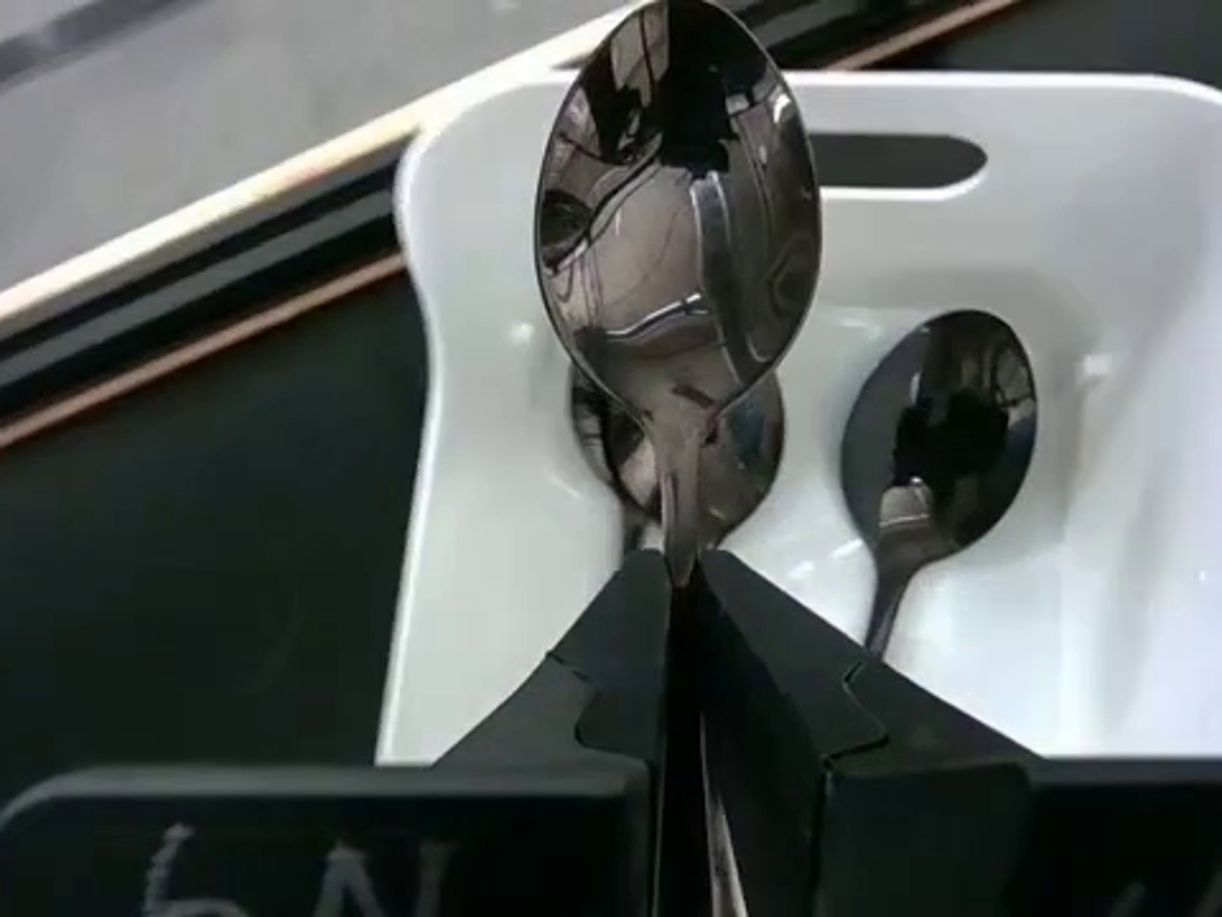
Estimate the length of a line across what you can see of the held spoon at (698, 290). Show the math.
Actual size ≈ 3.4 cm
Edge pixels: (540, 290), (813, 290)
Size in the image = 813 - 540 = 273 px
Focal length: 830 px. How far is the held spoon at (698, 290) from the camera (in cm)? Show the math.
Distance = focal length × actual size / size in the image = 830 × 3.4 / 273 = 10.3 cm
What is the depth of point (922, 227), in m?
0.165
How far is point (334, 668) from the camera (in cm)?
22.8
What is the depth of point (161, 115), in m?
1.040
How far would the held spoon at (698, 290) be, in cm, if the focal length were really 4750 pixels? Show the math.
Distance = focal length × actual size / size in the image = 4750 × 3.4 / 273 = 59.2 cm
